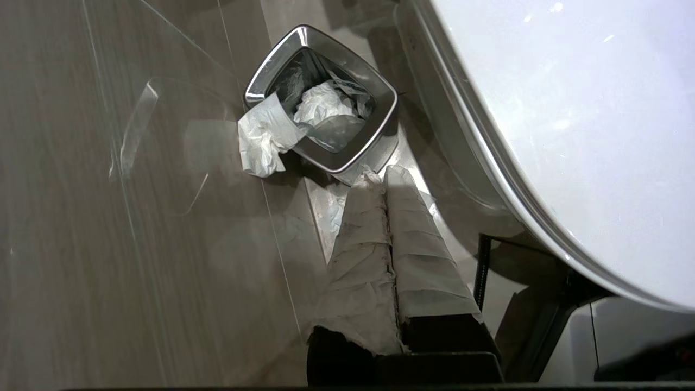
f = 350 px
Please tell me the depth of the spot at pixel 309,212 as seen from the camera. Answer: Roughly 84.6cm
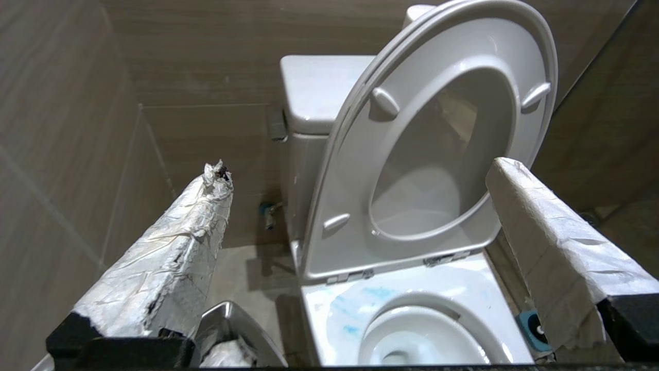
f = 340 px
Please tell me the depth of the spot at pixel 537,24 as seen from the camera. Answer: Roughly 38.7cm
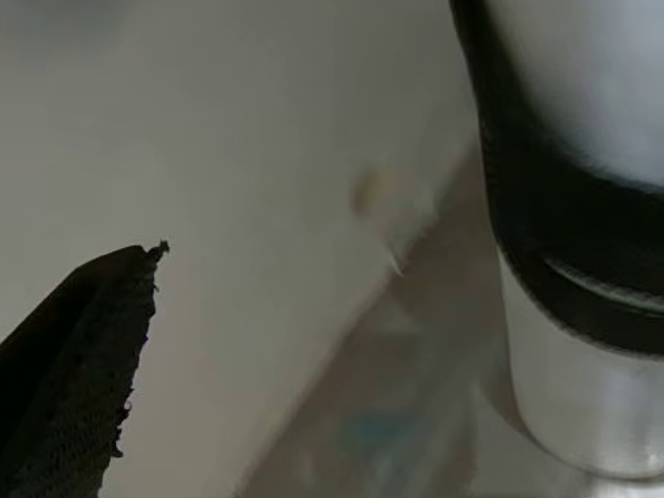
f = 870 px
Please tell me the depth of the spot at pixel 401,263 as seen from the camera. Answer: Roughly 22.4cm
